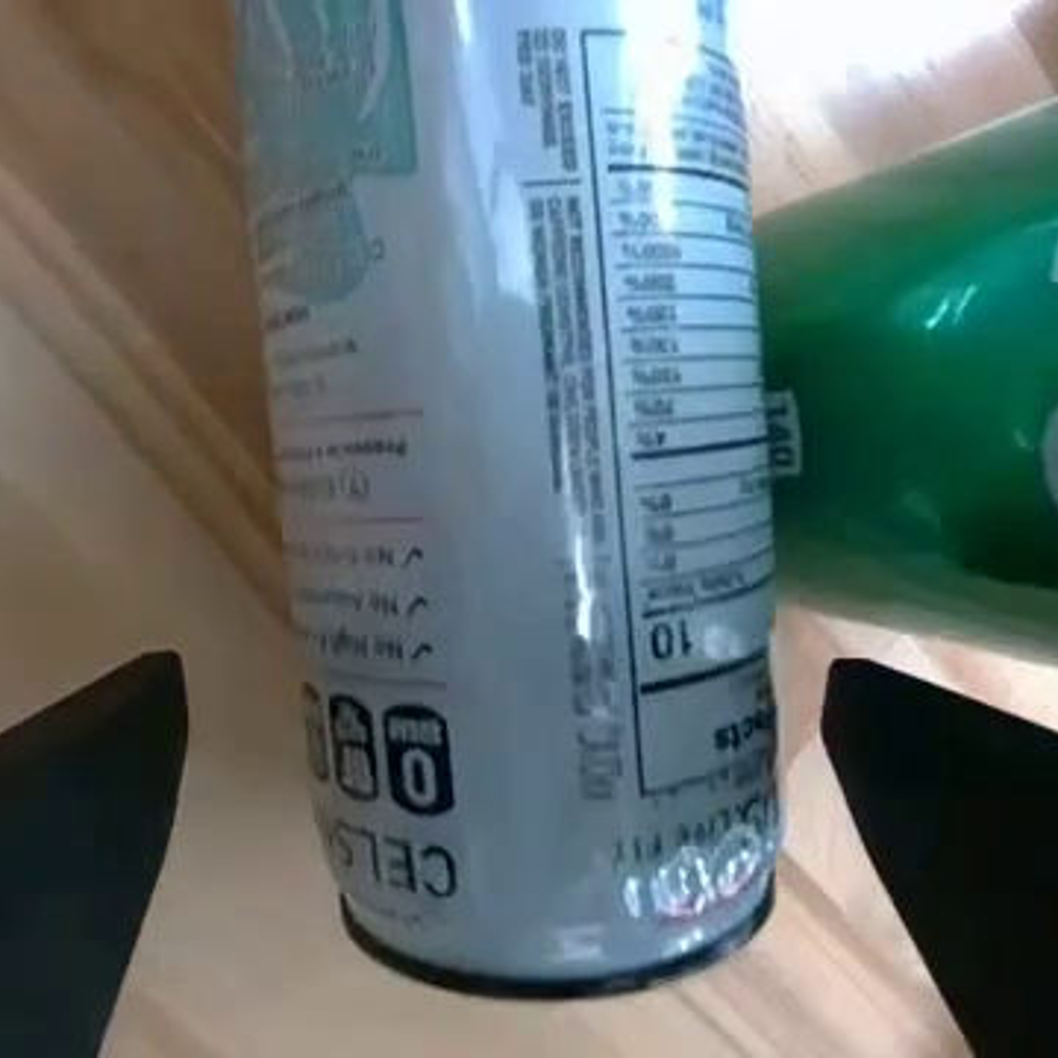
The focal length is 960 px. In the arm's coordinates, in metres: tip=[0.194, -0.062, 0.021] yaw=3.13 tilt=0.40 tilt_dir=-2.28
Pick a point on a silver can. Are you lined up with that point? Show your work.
Silver can: pixel (509, 442)
Where the gripper would land: (533, 690)
Error right in the picture ≈ -0.009 m
Error up in the picture ≈ 0.027 m
Picture right, in the arm's axes = (cos(yaw), sin(yaw)) = (cos(3.13), sin(3.13)) = (-1.000, 0.012)
Picture up, in the arm's axes = (-sin(yaw), cos(yaw)) = (-0.012, -1.000)
Move = error right · picture right + error up · picture up = -0.009 · (-1.000, 0.012) + 0.027 · (-0.012, -1.000) = (0.009, -0.027) m
Target = tip + move = (0.194, -0.062) + (0.009, -0.027) = (0.203, -0.089) m
Length of the move = √(0.009² + (-0.027)²) = 0.028 m
Lined up (within 0.02 m)? 0.028 ≥ 0.02, so no
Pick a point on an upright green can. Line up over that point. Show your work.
Upright green can: pixel (1038, 412)
Where the gripper would land: (533, 690)
Error right in the picture ≈ 0.032 m
Error up in the picture ≈ 0.029 m
Picture right, in the arm's axes = (cos(yaw), sin(yaw)) = (cos(3.13), sin(3.13)) = (-1.000, 0.012)
Picture up, in the arm's axes = (-sin(yaw), cos(yaw)) = (-0.012, -1.000)
Move = error right · picture right + error up · picture up = 0.032 · (-1.000, 0.012) + 0.029 · (-0.012, -1.000) = (-0.032, -0.029) m
Target = tip + move = (0.194, -0.062) + (-0.032, -0.029) = (0.162, -0.091) m
Length of the move = √((-0.032)² + (-0.029)²) = 0.043 m
Lined up already (within 0.02 m)? 0.043 ≥ 0.02, so no
